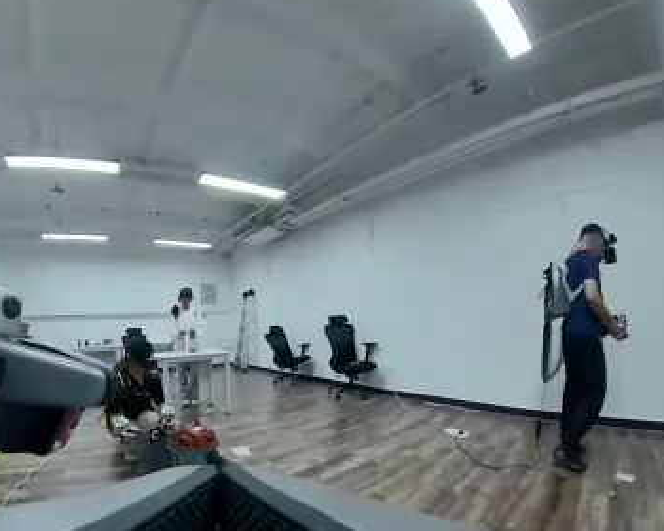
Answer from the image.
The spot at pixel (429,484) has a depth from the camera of 5.1 feet.
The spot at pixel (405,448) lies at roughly 6.9 feet from the camera.
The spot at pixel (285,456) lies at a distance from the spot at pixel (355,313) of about 8.6 feet.
